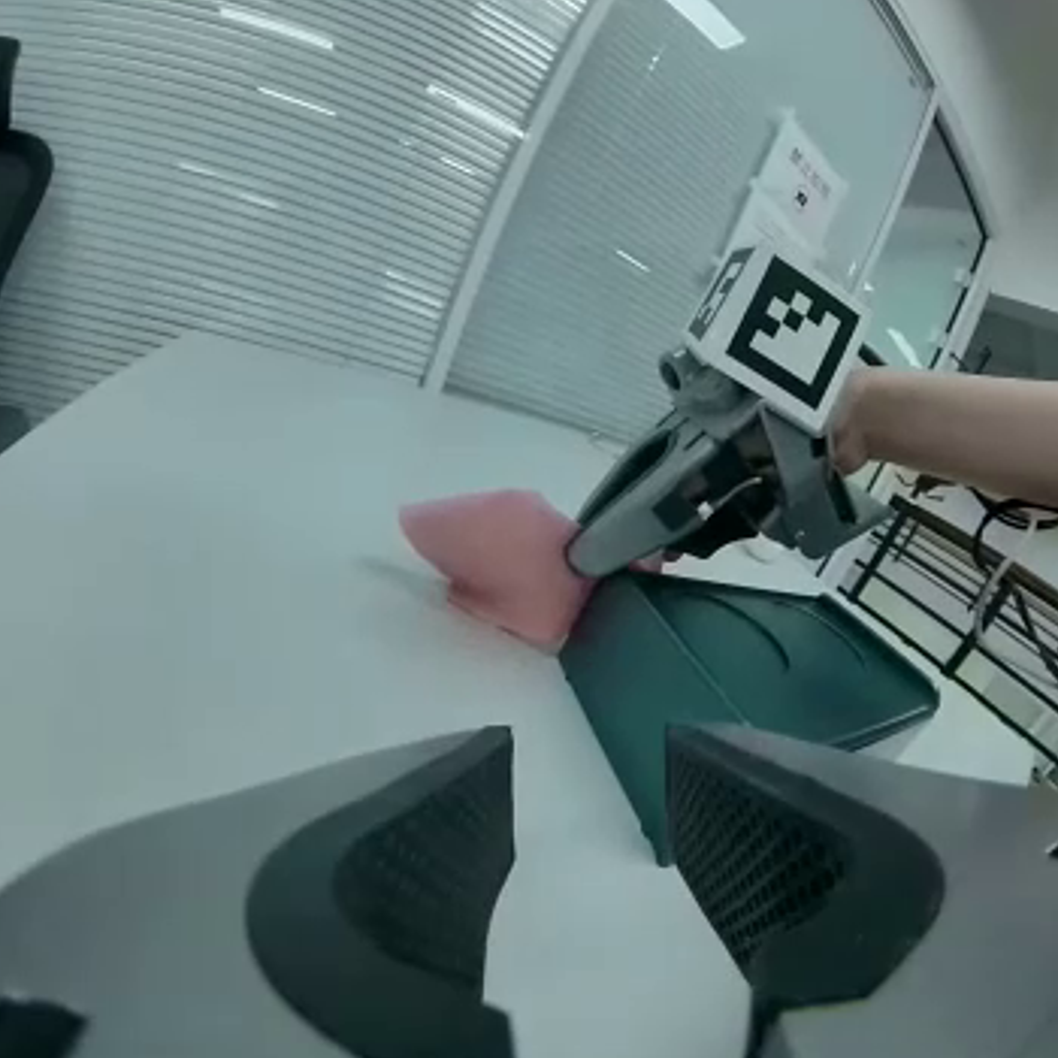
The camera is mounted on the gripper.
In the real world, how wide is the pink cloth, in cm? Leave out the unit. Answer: 12.1
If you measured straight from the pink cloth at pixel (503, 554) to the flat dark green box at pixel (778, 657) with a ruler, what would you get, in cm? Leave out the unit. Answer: 17.4
